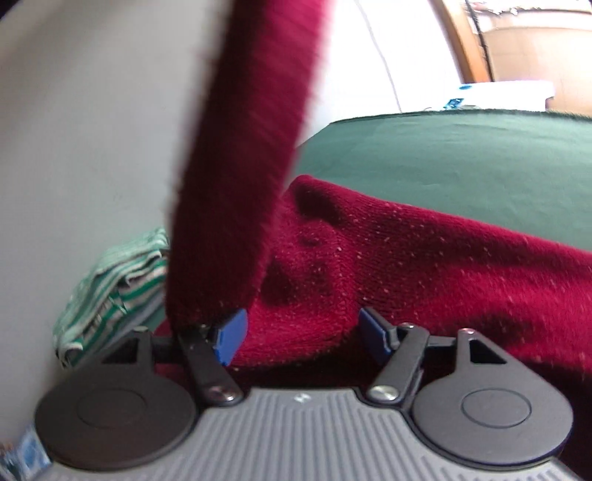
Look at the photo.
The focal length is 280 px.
1. I'm trying to tell which is farther from the camera, the spot at pixel (440, 218) or the spot at pixel (491, 267).
(1) the spot at pixel (440, 218)
(2) the spot at pixel (491, 267)
(1)
2. Could you check which is nearer to the camera, the spot at pixel (495, 238) or the spot at pixel (144, 316)?
(1) the spot at pixel (144, 316)
(2) the spot at pixel (495, 238)
(2)
3. Determine whether the spot at pixel (271, 462) is positioned farther from the camera than the spot at pixel (386, 65).
(1) Yes
(2) No
(2)
4. Compute the depth of the spot at pixel (467, 126) in camera coordinates.
(1) 292 mm
(2) 859 mm
(3) 1471 mm
(4) 501 mm
(1)
5. How far is the spot at pixel (271, 462) away from the spot at pixel (144, 316)?
(1) 330 mm
(2) 713 mm
(1)
